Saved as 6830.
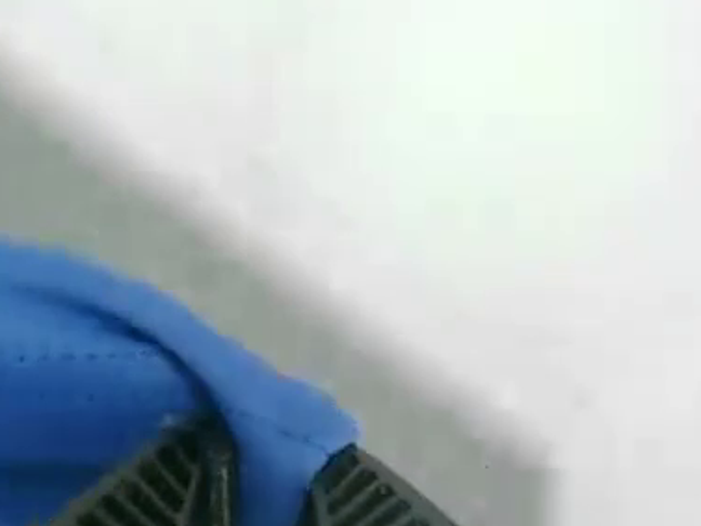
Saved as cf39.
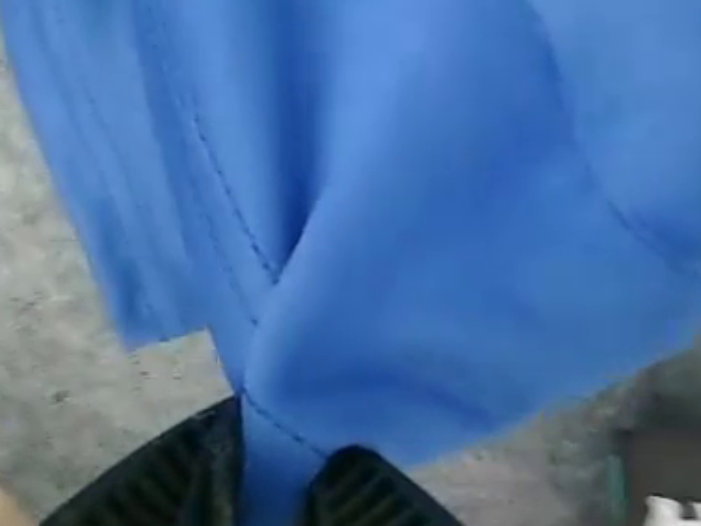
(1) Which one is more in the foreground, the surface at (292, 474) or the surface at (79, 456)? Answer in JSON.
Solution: {"value": "surface at (292, 474)"}
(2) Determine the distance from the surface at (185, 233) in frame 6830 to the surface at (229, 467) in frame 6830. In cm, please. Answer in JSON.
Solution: {"value_cm": 46.5}
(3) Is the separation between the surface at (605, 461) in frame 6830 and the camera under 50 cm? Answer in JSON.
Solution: {"value": false}
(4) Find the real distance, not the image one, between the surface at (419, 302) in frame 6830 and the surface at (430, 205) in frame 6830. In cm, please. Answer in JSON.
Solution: {"value_cm": 8.7}
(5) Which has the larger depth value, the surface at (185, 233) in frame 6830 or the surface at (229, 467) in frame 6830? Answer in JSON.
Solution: {"value": "surface at (185, 233) in frame 6830"}
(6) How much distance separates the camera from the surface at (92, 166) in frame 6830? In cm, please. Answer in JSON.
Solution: {"value_cm": 54.4}
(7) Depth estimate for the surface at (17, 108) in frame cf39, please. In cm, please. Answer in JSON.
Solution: {"value_cm": 19.6}
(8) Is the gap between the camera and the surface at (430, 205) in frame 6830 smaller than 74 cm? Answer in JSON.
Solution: {"value": true}
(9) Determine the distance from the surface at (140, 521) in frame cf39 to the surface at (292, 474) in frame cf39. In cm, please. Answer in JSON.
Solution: {"value_cm": 2.7}
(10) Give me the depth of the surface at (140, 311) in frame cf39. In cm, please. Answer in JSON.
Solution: {"value_cm": 21.0}
